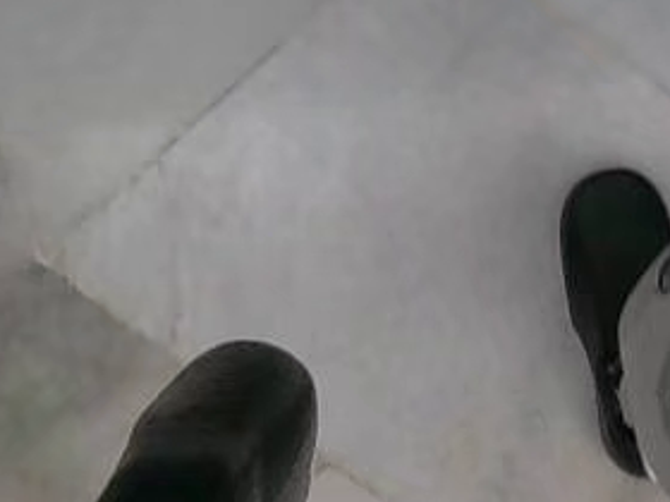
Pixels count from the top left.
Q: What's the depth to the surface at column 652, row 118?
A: about 22.4 in
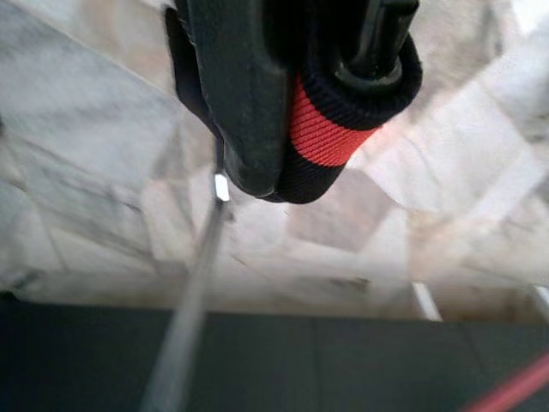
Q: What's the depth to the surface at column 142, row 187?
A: about 38.1 in
